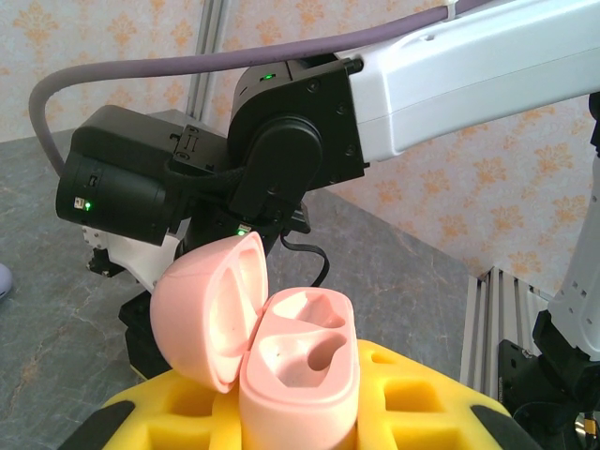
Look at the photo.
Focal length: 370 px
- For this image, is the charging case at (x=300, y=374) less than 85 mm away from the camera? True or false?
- True
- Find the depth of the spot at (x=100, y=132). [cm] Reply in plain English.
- The depth of the spot at (x=100, y=132) is 18.5 cm.
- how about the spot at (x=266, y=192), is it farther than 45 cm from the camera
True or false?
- False
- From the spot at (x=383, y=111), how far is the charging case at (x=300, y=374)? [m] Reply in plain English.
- The real-world distance between the spot at (x=383, y=111) and the charging case at (x=300, y=374) is approximately 0.143 m.
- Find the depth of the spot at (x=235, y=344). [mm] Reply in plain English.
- From where the picture was taken, the spot at (x=235, y=344) is about 68 mm away.
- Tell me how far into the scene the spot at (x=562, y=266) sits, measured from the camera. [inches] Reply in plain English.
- The distance from the camera to the spot at (x=562, y=266) is 25.9 in.
